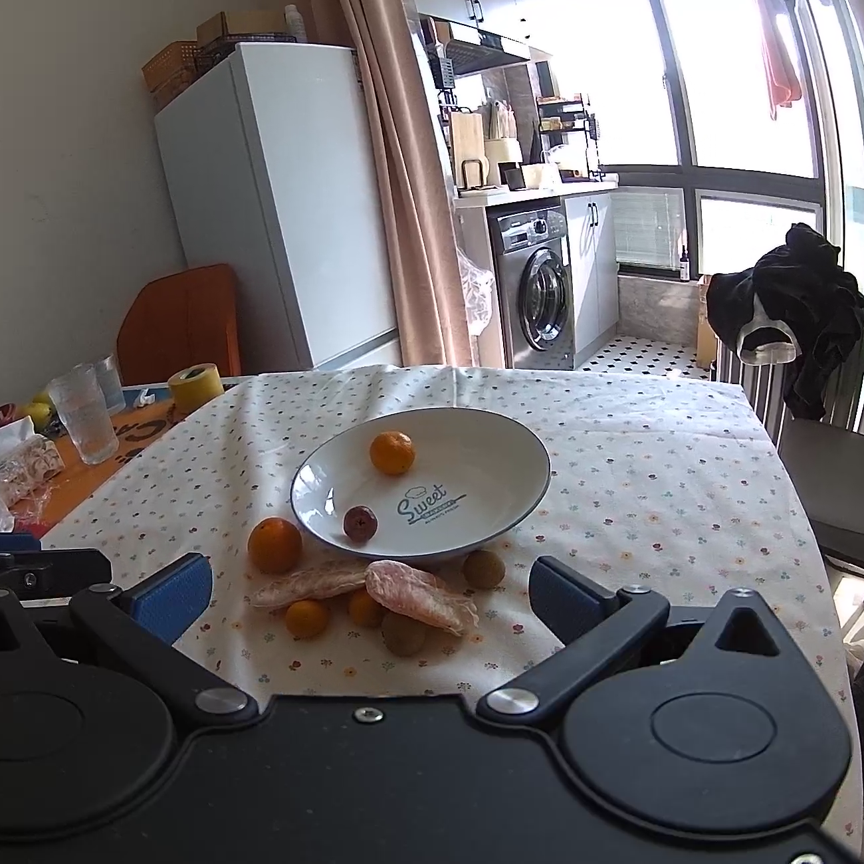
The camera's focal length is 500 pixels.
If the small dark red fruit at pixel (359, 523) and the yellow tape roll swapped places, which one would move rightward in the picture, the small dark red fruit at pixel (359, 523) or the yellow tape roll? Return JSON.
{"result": "the yellow tape roll"}
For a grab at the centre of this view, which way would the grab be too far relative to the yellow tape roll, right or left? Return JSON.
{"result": "right"}
